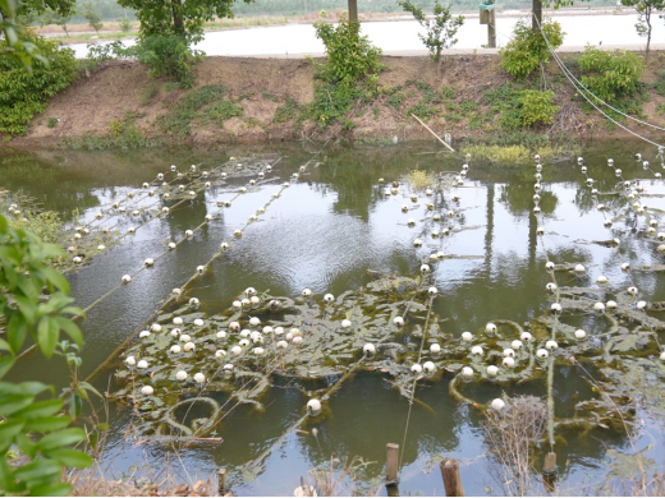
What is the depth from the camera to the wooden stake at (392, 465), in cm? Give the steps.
Edges: (393, 443), (391, 483)
Physical span parallel to the image plane ≈ 20.9 cm
Span in the image = √((393 − 391)² + (483 − 443)²) = 40 px
Focal length ≈ 660 px
Depth = focal length × physical span ÷ span in the image = 660 × 20.9 ÷ 40 = 344.8 cm
